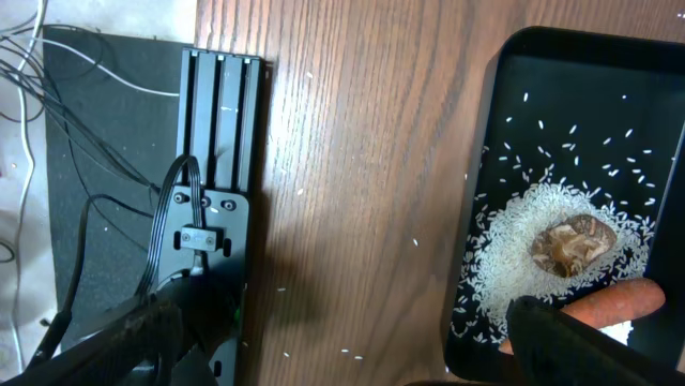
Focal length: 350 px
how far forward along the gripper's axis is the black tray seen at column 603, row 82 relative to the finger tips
Counting only the direction the gripper points, the black tray seen at column 603, row 82 is ahead of the jaw tips by 21.0cm.
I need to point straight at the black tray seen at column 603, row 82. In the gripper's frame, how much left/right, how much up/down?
To center the black tray seen at column 603, row 82 on the tool axis, the gripper moves 20.2cm to the right and 3.2cm up.
